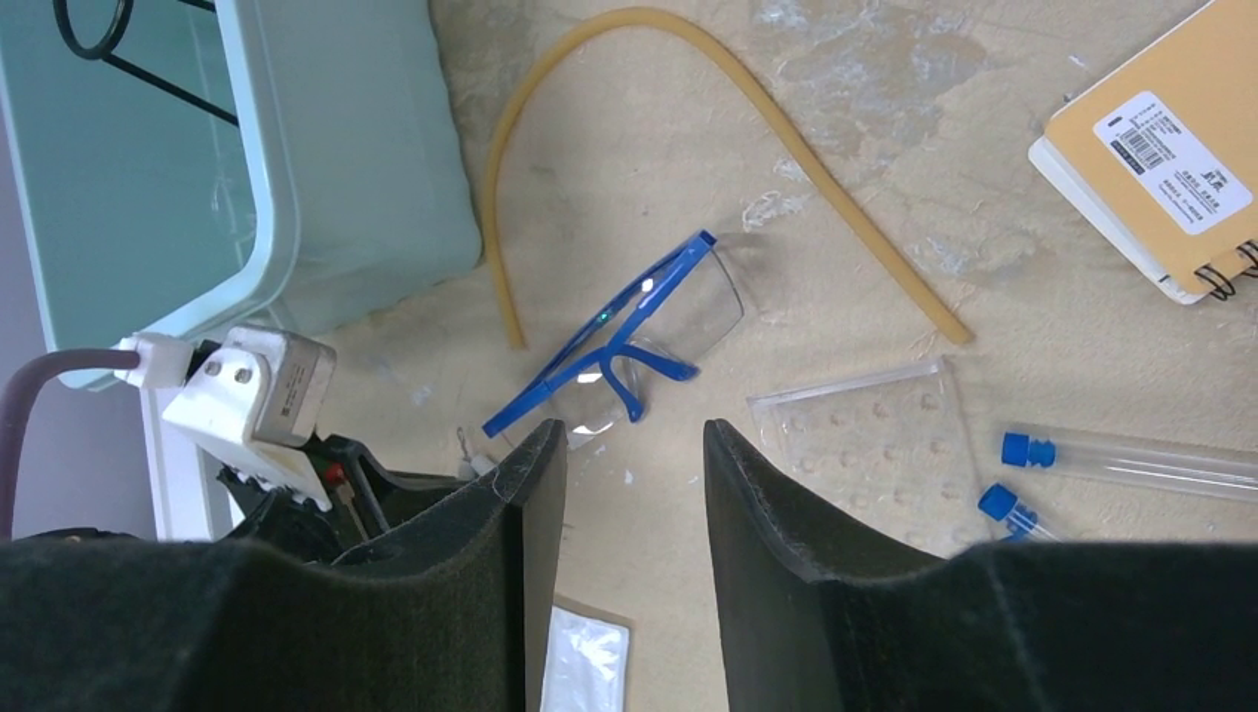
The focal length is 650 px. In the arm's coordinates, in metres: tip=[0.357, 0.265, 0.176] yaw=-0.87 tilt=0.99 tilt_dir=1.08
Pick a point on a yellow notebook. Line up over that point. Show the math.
Yellow notebook: pixel (1145, 152)
Where the gripper would land: (812, 397)
Error right in the image ≈ 0.118 m
Error up in the image ≈ 0.089 m
Image right, in the arm's axes = (cos(yaw), sin(yaw)) = (cos(-0.87), sin(-0.87)) = (0.645, -0.764)
Image up, in the arm's axes = (-sin(yaw), cos(yaw)) = (0.764, 0.645)
Move = error right * image right + error up * image up = 0.118 * (0.645, -0.764) + 0.089 * (0.764, 0.645) = (0.144, -0.033) m
Goal = tip + move = (0.357, 0.265) + (0.144, -0.033) = (0.501, 0.232) m
Distance to move = sqrt(0.144^2 + (-0.033)^2) = 0.148 m
Already lined up (within 0.02 m)? 0.148 >= 0.02, so no
